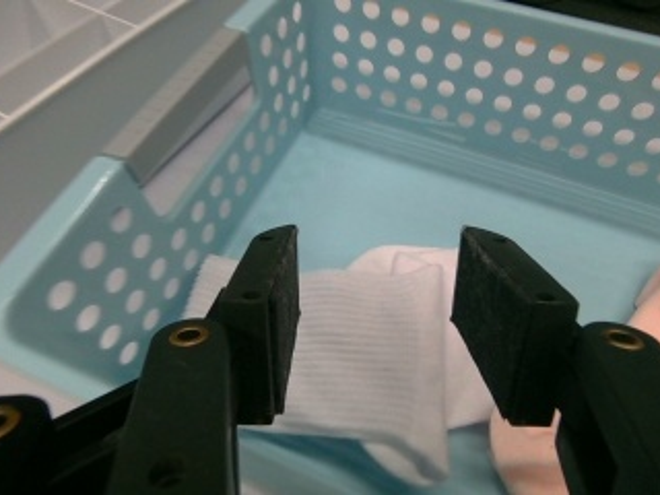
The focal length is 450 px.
> In this picture, how far from the camera is pixel (584, 199), in cm?
23.6cm.
> Find the distance between the folded white sock seen at (366, 341) and the camera. Use cm.
17.6cm.
> Could you estimate how far pixel (58, 262) is from the camera, in cm?
12.9cm.
> Judging from the image, how far is the folded white sock seen at (366, 341) from pixel (584, 199), in cm?
15.0cm.
